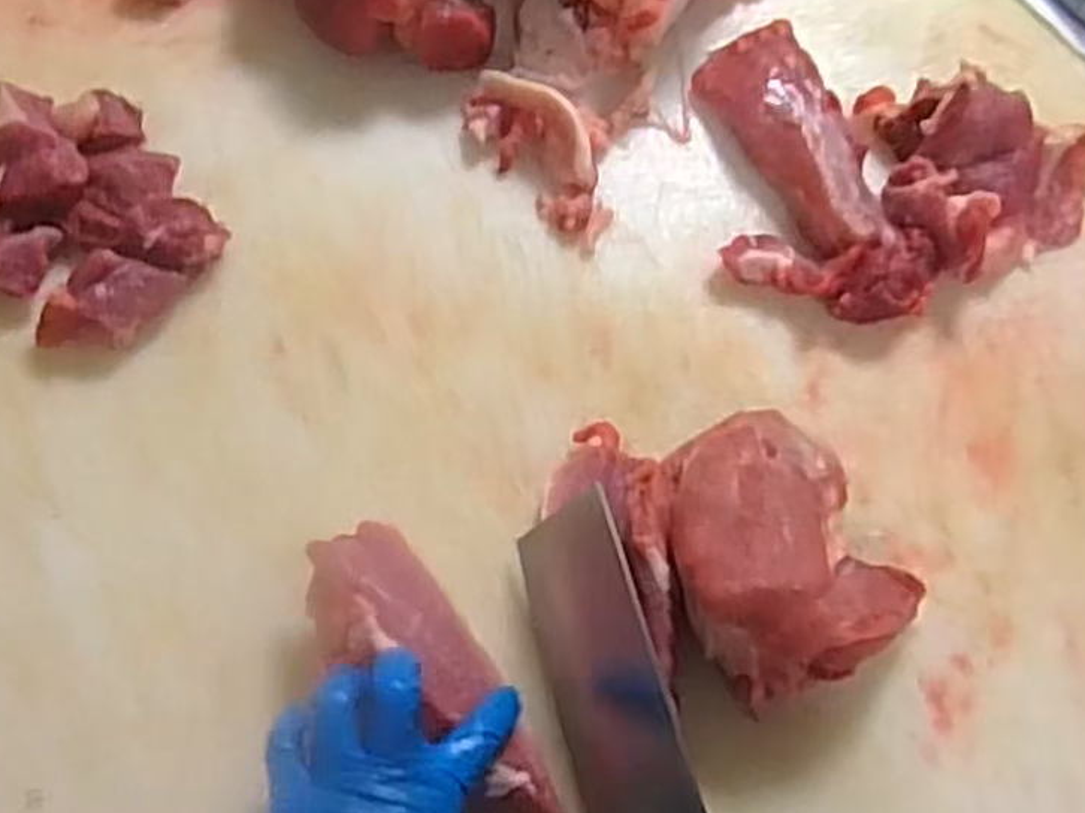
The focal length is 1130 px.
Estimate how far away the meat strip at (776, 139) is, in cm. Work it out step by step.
Edge pixels: (729, 41), (860, 245)
Physical span ≈ 14.8 cm
Apparent span = √((860 − 729)² + (245 − 41)²) = 242 px
Depth = focal length × physical span / apparent span = 1130 × 14.8 / 242 = 69.1 cm
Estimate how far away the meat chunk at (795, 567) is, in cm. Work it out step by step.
Edge pixels: (691, 438), (851, 675)
Physical span ≈ 14.1 cm
Apparent span = √((851 − 691)² + (675 − 438)²) = 286 px
Depth = focal length × physical span / apparent span = 1130 × 14.1 / 286 = 55.7 cm
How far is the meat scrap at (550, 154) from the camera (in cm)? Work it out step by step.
Edge pixels: (480, 74), (611, 219)
Physical span ≈ 12.0 cm
Apparent span = √((611 − 480)² + (219 − 74)²) = 195 px
Depth = focal length × physical span / apparent span = 1130 × 12.0 / 195 = 69.5 cm
